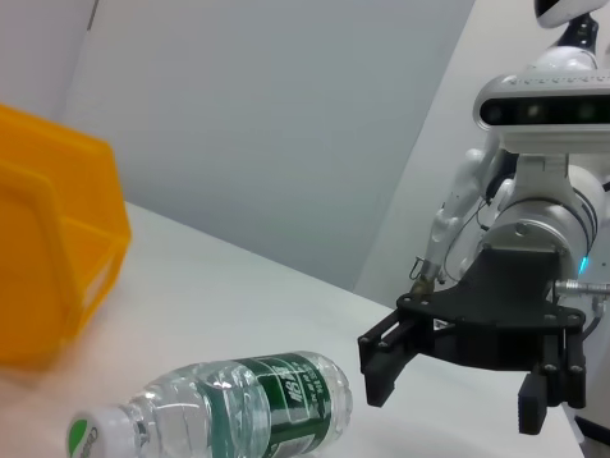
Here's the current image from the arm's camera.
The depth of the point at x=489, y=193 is 2.1 metres.
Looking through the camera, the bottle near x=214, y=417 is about 0.4 metres away.
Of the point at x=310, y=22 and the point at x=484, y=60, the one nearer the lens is the point at x=310, y=22.
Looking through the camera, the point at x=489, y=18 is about 2.5 metres away.
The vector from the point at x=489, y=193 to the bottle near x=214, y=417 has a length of 1.8 metres.
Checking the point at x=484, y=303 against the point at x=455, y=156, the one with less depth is the point at x=484, y=303.
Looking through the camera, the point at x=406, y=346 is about 0.4 metres away.
